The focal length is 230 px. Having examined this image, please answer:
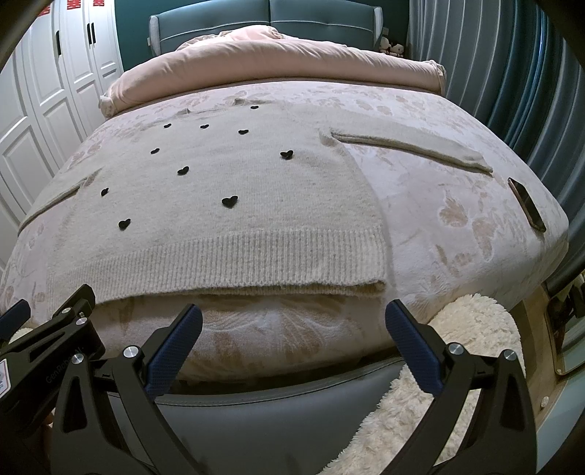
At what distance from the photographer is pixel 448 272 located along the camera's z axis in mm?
212

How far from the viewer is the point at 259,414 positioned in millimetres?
152

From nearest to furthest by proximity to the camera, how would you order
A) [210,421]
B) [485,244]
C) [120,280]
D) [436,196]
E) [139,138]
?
1. [210,421]
2. [120,280]
3. [485,244]
4. [436,196]
5. [139,138]

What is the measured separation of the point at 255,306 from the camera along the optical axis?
0.637ft

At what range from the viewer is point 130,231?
231mm

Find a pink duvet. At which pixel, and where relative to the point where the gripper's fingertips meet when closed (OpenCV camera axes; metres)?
(274, 66), offset (-0.071, -0.707, 0.557)

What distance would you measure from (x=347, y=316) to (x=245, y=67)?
2.959 feet

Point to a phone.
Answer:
[527, 205]

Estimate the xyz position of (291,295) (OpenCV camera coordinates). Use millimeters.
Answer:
(-1, 52, 199)

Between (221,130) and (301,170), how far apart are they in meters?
0.223

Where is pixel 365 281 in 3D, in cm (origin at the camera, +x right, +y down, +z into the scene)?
(6.3, 3.7, 18.4)

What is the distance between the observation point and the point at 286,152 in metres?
0.318

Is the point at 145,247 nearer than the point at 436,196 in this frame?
Yes

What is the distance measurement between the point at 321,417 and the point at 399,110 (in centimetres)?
72.2

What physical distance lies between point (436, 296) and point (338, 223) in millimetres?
136

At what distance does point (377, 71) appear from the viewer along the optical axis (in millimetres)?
744

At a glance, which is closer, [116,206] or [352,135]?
[116,206]

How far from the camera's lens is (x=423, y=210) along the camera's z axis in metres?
0.265

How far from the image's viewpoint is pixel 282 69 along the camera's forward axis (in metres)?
0.699
